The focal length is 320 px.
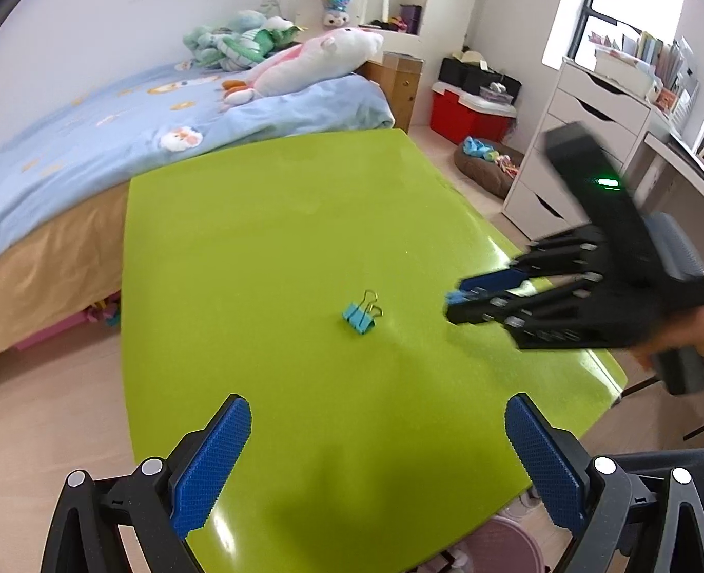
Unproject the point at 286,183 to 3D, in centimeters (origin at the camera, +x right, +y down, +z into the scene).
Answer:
(-8.8, -13.8, 40.2)

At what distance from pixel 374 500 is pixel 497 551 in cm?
36.7

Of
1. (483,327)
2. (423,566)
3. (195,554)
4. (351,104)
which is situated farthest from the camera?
(351,104)

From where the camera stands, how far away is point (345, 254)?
31.8 centimetres

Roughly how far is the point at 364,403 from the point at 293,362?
63mm

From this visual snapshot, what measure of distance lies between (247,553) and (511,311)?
0.224 metres

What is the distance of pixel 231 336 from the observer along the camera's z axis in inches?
9.59

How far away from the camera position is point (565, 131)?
0.106 m

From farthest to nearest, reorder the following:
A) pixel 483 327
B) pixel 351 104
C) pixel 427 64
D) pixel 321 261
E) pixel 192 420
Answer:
pixel 427 64, pixel 351 104, pixel 321 261, pixel 483 327, pixel 192 420

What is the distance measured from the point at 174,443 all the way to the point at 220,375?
0.065 m

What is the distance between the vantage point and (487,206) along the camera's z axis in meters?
1.158

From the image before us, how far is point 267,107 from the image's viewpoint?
504mm

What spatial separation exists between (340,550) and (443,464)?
9.3cm

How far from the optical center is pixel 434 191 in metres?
0.428

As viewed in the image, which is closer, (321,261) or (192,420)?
(192,420)

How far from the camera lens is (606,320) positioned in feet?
0.363

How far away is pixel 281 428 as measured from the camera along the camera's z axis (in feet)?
0.652

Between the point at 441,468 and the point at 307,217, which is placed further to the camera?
the point at 307,217

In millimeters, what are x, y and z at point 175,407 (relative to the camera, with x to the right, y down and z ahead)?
(-135, 87, 198)

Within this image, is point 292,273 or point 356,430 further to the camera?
point 292,273

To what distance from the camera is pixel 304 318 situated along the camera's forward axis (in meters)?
0.262

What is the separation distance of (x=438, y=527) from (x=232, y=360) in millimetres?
194

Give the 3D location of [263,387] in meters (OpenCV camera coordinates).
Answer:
(-0.066, 0.073, 0.218)
